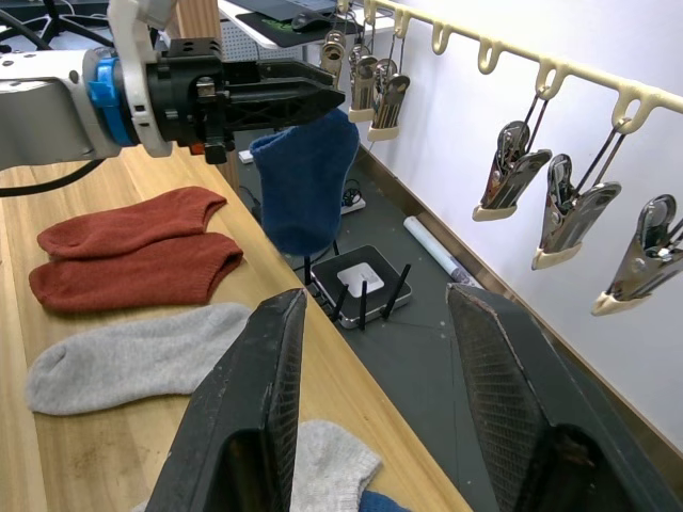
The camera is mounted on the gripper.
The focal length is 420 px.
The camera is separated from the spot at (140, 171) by 0.552 meters.
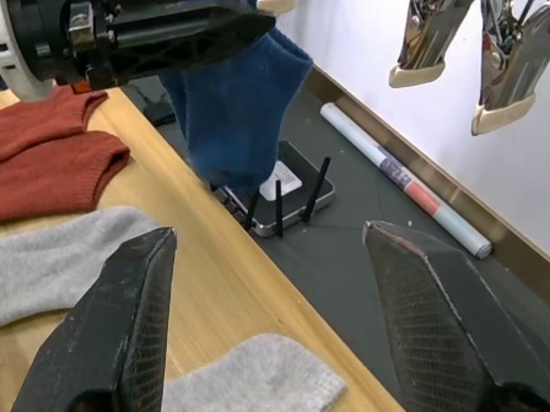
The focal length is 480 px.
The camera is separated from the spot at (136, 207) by 0.399 meters.
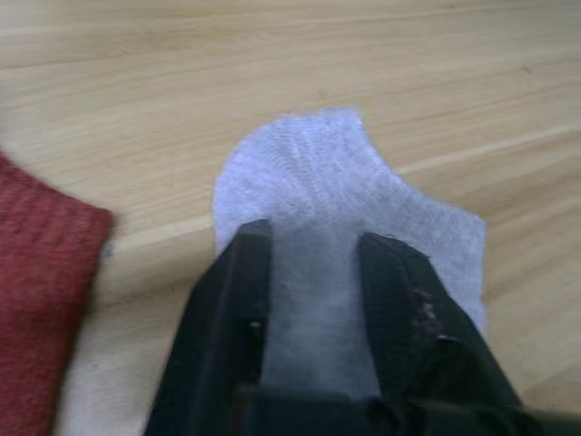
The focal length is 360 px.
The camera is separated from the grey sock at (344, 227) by 0.110 meters.
